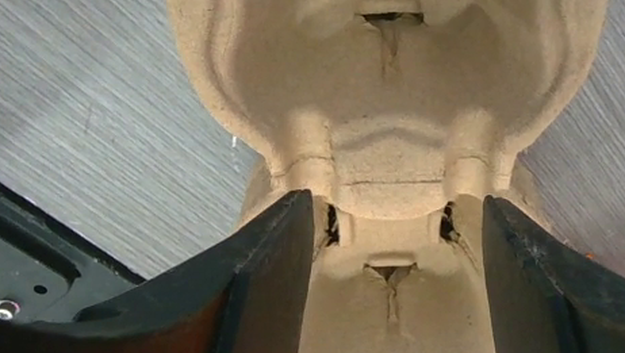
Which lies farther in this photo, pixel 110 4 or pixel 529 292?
pixel 110 4

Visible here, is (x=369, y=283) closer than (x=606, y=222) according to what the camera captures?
Yes

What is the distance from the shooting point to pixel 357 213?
176mm

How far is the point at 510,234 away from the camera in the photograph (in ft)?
0.36

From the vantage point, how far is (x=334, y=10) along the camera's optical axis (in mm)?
180

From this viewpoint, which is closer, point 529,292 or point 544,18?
point 529,292

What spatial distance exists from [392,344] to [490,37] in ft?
0.40

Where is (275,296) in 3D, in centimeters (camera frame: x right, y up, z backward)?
(-0.6, -2.2, -11.1)

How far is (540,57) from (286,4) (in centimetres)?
7.3

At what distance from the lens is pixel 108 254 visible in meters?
0.30

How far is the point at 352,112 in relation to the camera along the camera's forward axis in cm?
16.1

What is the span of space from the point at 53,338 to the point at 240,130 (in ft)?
0.38

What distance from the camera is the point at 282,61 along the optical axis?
0.17 meters

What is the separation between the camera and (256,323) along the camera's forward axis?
0.10 metres

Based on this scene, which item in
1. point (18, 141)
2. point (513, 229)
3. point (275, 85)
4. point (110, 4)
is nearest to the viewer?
point (513, 229)

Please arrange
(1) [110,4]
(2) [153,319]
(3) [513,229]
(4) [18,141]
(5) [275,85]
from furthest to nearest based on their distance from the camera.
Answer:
(4) [18,141] → (1) [110,4] → (5) [275,85] → (3) [513,229] → (2) [153,319]

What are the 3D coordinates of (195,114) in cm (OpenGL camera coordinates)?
(-4.7, 2.6, -25.2)

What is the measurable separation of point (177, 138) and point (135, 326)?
19.2 centimetres

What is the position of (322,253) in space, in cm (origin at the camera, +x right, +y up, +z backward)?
(0.5, -3.0, -23.6)

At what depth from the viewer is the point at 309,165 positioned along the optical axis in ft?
0.55

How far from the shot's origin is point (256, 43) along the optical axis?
0.16 m

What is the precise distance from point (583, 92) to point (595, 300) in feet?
0.59

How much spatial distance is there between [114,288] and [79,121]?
0.318 ft
